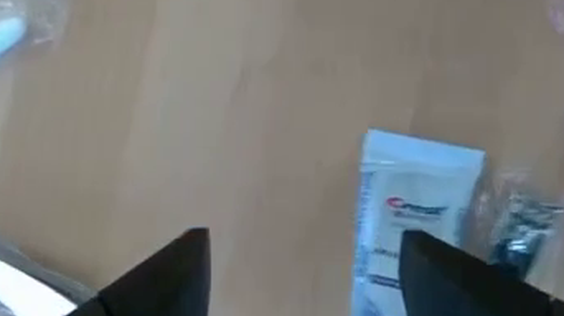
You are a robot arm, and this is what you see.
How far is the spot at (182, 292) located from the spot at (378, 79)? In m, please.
roughly 0.12 m
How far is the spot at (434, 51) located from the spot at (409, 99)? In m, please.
roughly 0.02 m
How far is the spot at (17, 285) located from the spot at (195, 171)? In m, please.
roughly 0.07 m
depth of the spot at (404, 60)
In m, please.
I'd say 0.18 m.
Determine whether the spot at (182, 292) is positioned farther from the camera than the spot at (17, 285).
No.
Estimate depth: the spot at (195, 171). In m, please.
It's about 0.18 m away.
